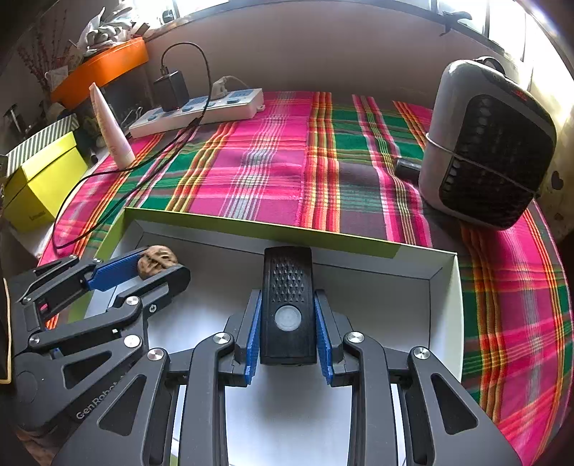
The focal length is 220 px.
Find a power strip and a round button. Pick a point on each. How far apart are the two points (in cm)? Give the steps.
Power strip: pixel (240, 104), depth ≈ 26.3 cm
Round button: pixel (287, 316), depth ≈ 10.4 cm
Gap in the image plane ≈ 23.7 cm
Depth gap = 26.3 − 10.4 = 15.9 cm
Straight-line distance = √(gap in the image plane² + depth gap²) = √(23.7² + 15.9²) = 28.5 cm
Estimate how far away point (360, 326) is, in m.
0.118
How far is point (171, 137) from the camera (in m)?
0.284
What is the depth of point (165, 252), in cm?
13.0
